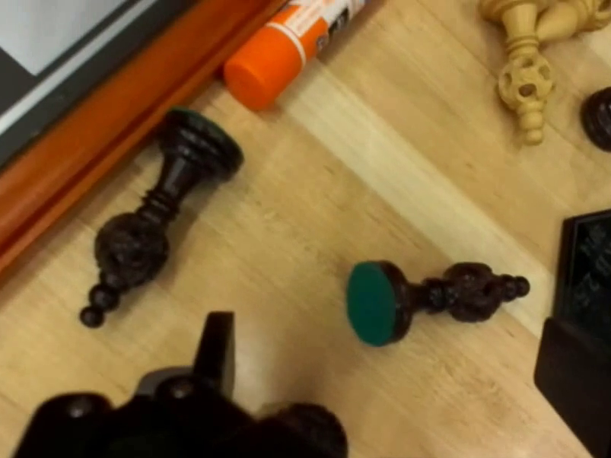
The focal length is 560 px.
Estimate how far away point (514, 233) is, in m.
0.221
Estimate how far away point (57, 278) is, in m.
0.170
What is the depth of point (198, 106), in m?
0.191
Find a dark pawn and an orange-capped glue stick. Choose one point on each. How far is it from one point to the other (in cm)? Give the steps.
Dark pawn: pixel (203, 153), depth ≈ 16.5 cm
Orange-capped glue stick: pixel (267, 63), depth ≈ 18.2 cm
Offset in the image plane ≈ 3.8 cm
Depth offset = 18.2 − 16.5 = 1.7 cm
Distance = √(offset in the image plane² + depth offset²) = √(3.8² + 1.7²) = 4.2 cm
